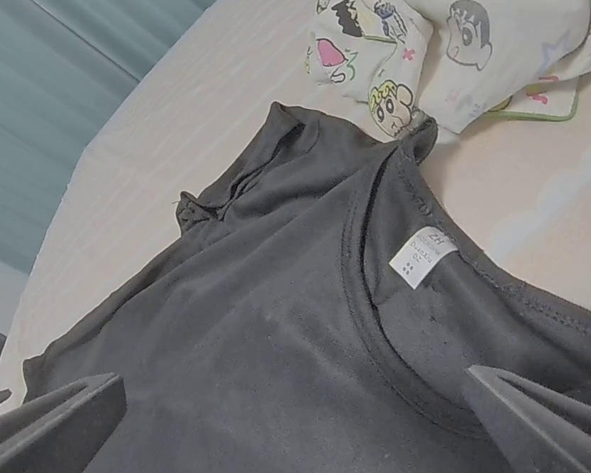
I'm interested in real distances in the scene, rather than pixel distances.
est. distance point (32, 312) to point (344, 161) ... 0.801 m
point (422, 256) → point (86, 110) length ... 1.846 m
depth reading for point (422, 256) ... 0.177 m
point (32, 312) depth value ... 0.704 m
point (364, 68) depth (from camera) ... 0.244 m
farther of point (344, 161) and point (86, 110) ... point (86, 110)
